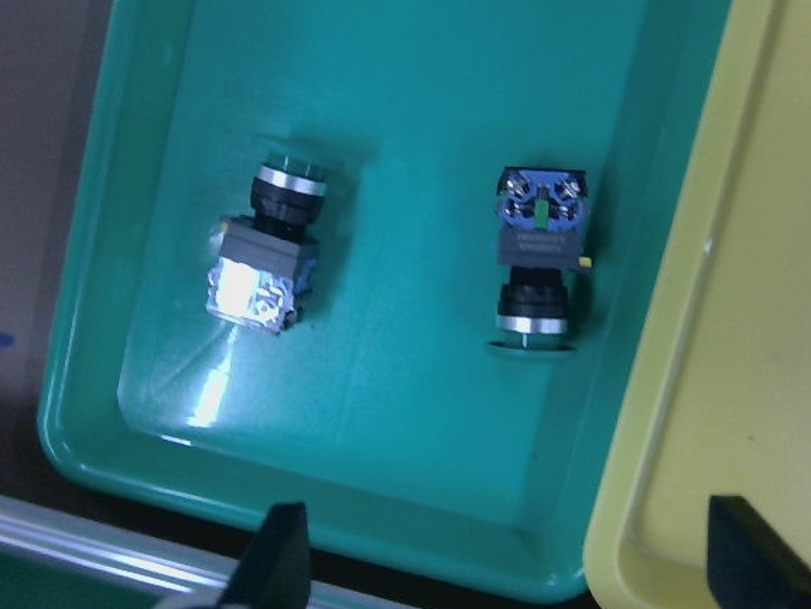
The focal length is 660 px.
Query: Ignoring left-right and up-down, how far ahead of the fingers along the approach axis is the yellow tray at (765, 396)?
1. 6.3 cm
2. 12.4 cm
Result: 2. 12.4 cm
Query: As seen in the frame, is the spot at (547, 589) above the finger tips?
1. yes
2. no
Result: 2. no
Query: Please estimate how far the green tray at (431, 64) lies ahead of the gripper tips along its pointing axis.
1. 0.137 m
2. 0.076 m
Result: 1. 0.137 m
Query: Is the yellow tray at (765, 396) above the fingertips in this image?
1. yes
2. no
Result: 1. yes
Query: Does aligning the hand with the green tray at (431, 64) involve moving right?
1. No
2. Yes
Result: 1. No
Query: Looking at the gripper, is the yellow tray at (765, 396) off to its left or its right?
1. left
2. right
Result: 2. right
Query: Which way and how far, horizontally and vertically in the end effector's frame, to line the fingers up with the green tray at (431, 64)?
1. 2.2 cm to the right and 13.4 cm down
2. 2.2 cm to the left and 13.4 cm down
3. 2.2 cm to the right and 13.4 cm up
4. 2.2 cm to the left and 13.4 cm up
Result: 4. 2.2 cm to the left and 13.4 cm up
